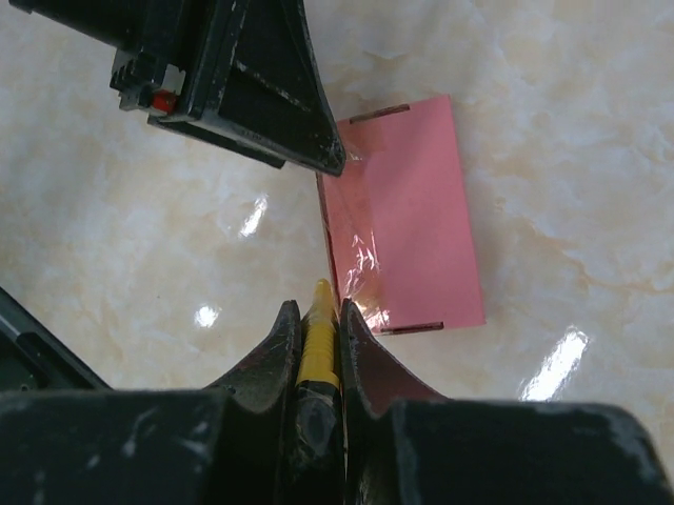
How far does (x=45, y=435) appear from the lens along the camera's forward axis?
0.032 m

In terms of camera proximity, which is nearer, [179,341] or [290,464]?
[290,464]

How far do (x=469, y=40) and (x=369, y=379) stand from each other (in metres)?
0.237

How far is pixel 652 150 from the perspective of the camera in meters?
0.220

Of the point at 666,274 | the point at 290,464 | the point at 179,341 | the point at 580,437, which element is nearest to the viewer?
the point at 580,437

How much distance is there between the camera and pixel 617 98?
0.225 m

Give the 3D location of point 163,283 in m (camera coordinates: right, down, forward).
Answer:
(-0.128, 0.020, 0.305)

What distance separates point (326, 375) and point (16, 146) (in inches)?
15.34

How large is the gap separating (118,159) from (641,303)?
363 mm

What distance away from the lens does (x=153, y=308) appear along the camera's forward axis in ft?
1.009

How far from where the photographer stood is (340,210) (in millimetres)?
240

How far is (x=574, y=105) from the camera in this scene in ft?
0.757

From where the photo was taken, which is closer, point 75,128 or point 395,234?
point 395,234

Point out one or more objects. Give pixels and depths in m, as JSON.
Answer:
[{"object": "box", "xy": [416, 221], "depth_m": 0.229}]

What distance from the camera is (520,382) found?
237 millimetres

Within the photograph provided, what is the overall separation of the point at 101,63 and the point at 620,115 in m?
0.364

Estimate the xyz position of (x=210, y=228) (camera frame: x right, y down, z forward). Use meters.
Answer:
(-0.091, -0.019, 0.295)

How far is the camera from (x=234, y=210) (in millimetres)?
289
